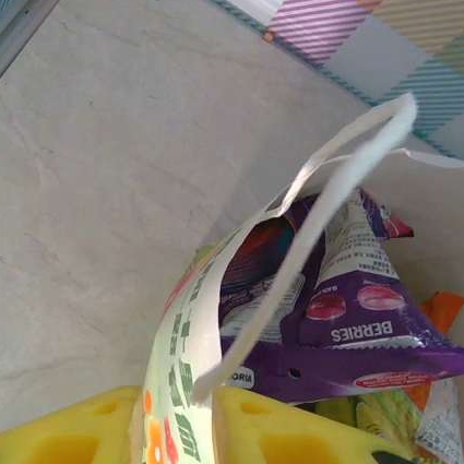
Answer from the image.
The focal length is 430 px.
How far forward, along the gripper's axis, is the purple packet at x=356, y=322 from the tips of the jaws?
Roughly 7.8 cm.
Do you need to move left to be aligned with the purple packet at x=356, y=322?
no
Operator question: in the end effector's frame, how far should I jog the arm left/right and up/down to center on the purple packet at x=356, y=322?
Right 7.5 cm, down 3.4 cm.
